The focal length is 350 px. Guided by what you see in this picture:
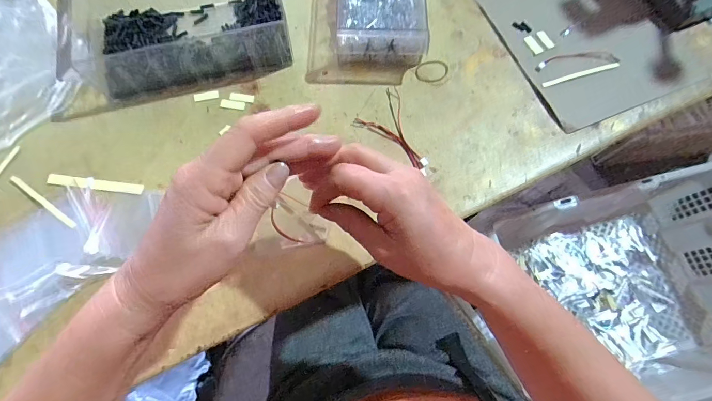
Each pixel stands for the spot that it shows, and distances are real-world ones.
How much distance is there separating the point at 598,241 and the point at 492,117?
0.576 m

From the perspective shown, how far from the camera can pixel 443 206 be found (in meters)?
0.238

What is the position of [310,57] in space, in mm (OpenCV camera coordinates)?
(-55, -174, 431)

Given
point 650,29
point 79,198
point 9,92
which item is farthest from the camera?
point 650,29

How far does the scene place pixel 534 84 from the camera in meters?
0.421

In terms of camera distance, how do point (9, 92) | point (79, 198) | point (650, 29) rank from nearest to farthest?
point (79, 198), point (9, 92), point (650, 29)

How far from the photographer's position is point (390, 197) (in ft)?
0.724

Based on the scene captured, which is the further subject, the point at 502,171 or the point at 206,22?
the point at 206,22

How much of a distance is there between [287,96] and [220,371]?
2.889 feet

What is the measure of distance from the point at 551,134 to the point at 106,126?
0.508 m

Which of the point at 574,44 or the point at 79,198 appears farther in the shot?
the point at 574,44

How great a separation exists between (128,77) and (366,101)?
265mm

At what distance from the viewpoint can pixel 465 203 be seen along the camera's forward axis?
1.230 ft

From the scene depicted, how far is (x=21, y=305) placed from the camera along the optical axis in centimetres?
32.7

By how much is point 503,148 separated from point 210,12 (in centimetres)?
39.7

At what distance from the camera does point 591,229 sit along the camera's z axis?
32.05 inches

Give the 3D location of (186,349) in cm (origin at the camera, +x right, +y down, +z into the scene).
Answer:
(-15.7, 13.8, 32.7)

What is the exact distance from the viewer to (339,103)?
41.4cm

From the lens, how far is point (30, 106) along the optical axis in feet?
1.327

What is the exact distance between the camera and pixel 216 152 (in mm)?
198

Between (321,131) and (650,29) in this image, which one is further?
(650,29)

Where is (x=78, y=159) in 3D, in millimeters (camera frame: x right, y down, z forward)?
(-302, -45, 386)

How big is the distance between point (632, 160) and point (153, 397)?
5.118 feet
